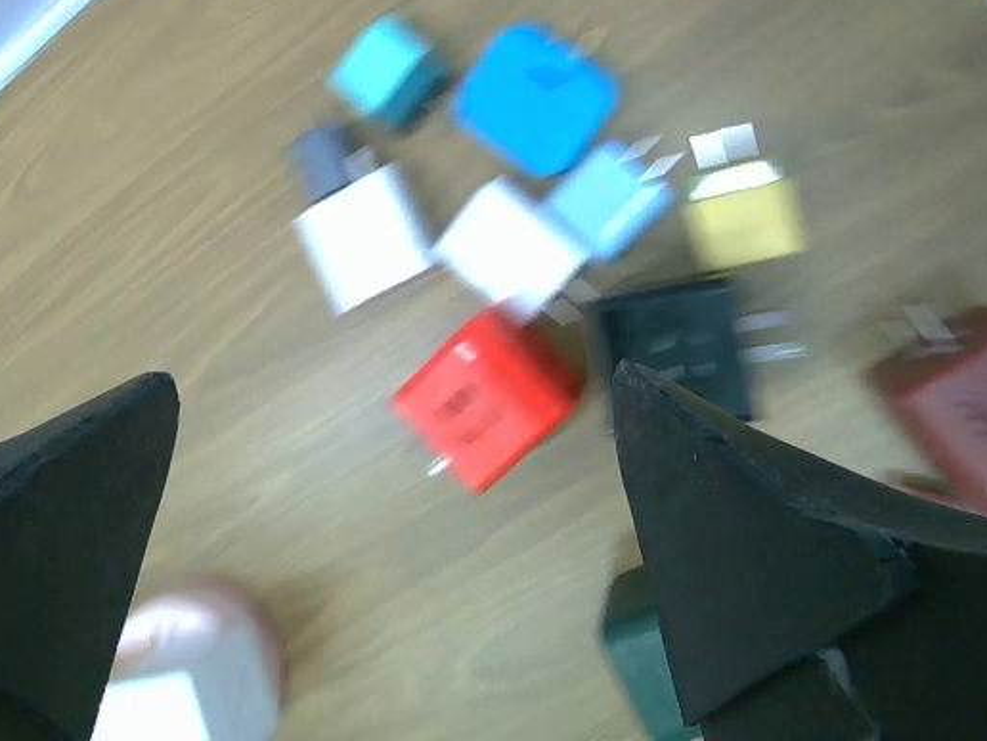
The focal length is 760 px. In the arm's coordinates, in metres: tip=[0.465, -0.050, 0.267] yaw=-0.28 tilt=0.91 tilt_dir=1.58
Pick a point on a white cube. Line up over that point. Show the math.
White cube: pixel (502, 247)
Where the gripper would land: (578, 319)
Error right in the picture: about -0.032 m
Error up in the picture: about 0.035 m
Picture right, in the arm's axes = (cos(yaw), sin(yaw)) = (cos(-0.28), sin(-0.28)) = (0.961, -0.276)
Picture up, in the arm's axes = (-sin(yaw), cos(yaw)) = (0.276, 0.961)
Move = error right * picture right + error up * picture up = -0.032 * (0.961, -0.276) + 0.035 * (0.276, 0.961) = (-0.021, 0.042) m
Goal = tip + move = (0.465, -0.050) + (-0.021, 0.042) = (0.444, -0.008) m
Length of the move = sqrt((-0.021)^2 + 0.042^2) = 0.047 m
Lined up before moving (within 0.02 m)? 0.047 >= 0.02, so no
